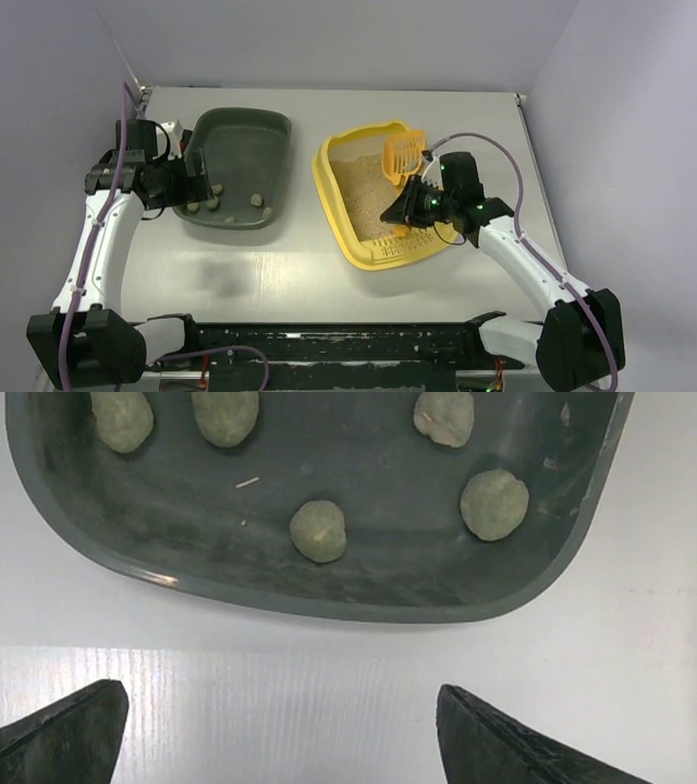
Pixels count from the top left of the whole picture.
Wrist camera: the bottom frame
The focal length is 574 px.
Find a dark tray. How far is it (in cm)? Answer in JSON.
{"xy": [333, 435], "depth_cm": 29.1}
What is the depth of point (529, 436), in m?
0.301
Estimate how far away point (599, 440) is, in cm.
25.8
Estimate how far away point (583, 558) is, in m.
0.341
